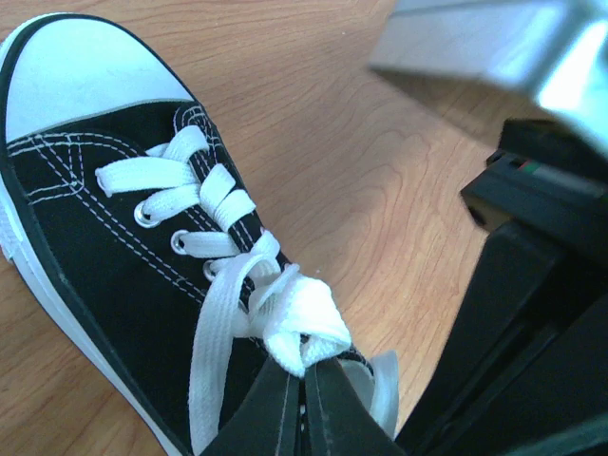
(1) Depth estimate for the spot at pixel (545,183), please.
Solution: ~9.4 cm.
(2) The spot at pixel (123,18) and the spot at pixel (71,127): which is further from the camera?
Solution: The spot at pixel (123,18).
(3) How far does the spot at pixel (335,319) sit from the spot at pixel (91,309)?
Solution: ~8.2 cm.
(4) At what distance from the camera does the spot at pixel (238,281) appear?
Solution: ~10.2 cm.
